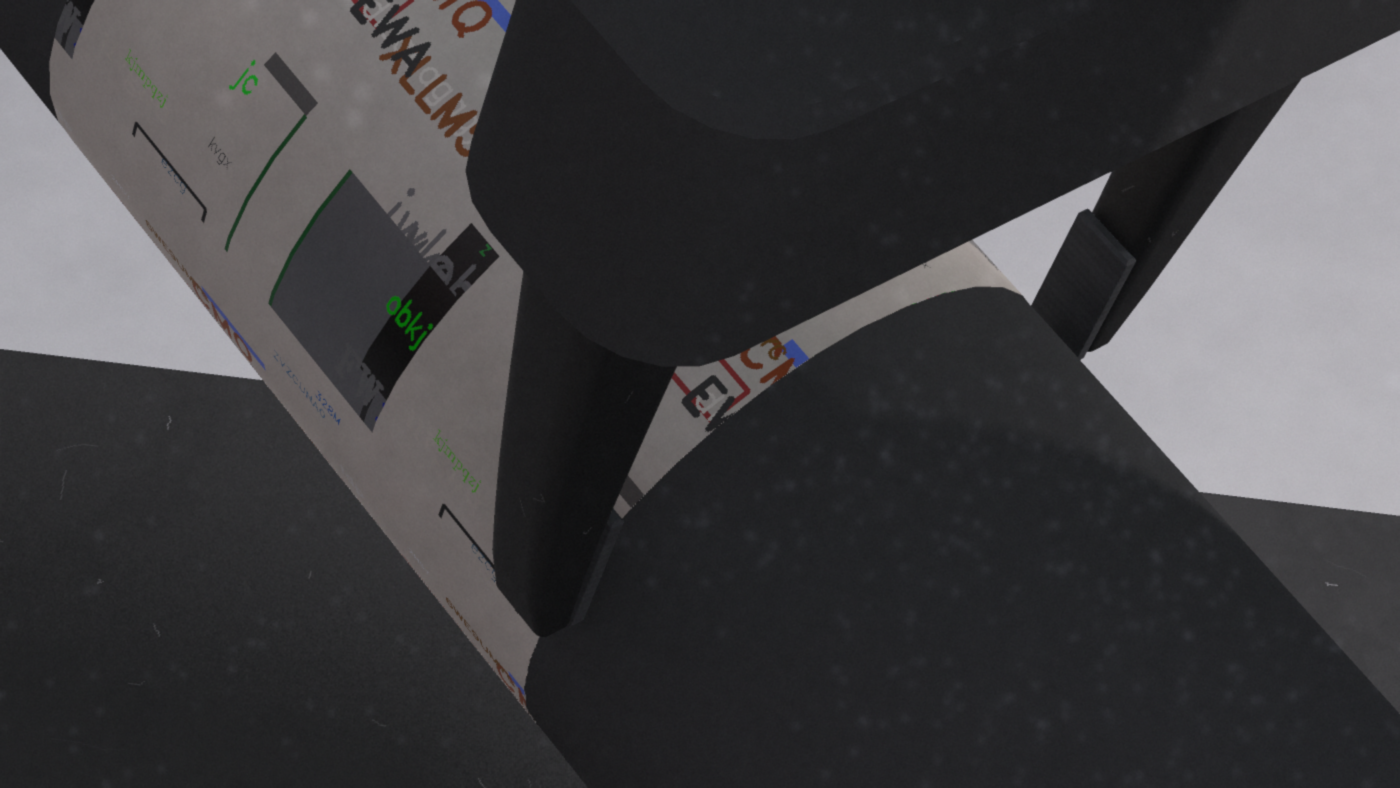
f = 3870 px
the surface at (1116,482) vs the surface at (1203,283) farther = the surface at (1203,283)
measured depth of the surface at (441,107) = 50.8 cm
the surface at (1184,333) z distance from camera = 195.7 cm
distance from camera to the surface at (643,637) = 48.9 cm
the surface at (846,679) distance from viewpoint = 47.4 cm
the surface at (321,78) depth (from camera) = 51.4 cm
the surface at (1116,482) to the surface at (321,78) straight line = 11.8 cm
